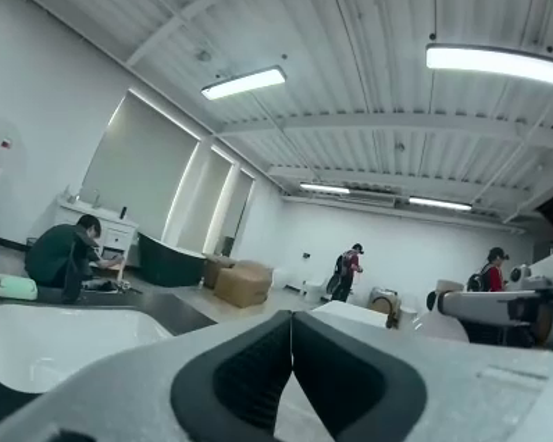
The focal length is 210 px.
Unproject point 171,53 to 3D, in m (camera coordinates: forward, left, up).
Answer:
(2.090, 1.382, 2.113)

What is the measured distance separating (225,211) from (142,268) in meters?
2.16

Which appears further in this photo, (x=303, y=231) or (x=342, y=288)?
(x=303, y=231)

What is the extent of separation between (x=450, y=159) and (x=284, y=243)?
442.3 cm

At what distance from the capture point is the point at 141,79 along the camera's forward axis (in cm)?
256.7

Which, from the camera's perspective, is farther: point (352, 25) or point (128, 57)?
point (128, 57)

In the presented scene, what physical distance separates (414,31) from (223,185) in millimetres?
4221

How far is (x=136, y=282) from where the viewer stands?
2668mm

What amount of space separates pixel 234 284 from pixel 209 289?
24.73 inches

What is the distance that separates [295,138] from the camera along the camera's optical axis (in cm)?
349.4

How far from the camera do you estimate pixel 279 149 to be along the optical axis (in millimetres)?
4093

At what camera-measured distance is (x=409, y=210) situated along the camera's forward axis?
4453mm

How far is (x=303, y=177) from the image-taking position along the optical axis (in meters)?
4.64

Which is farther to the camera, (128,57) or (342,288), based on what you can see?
(342,288)

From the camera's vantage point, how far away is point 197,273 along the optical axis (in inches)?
139.64

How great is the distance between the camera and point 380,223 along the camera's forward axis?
188.26 inches

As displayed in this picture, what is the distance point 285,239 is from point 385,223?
106.06 inches

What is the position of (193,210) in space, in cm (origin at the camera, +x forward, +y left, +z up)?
(407.0, 165.4, 19.9)

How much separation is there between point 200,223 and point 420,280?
199.34 inches

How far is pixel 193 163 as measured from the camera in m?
3.80

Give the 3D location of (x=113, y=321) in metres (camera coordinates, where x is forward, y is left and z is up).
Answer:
(0.510, 0.483, -0.300)

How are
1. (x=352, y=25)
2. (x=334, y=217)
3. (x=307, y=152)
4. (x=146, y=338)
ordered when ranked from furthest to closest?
(x=334, y=217), (x=307, y=152), (x=352, y=25), (x=146, y=338)

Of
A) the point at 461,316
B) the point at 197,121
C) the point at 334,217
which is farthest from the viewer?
the point at 334,217
